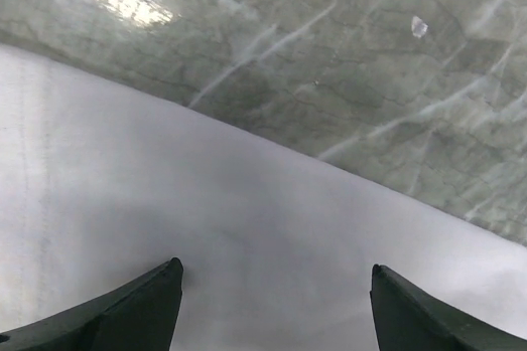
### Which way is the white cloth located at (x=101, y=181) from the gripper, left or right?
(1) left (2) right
1

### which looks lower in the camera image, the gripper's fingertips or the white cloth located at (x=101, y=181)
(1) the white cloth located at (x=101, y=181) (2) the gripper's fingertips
2

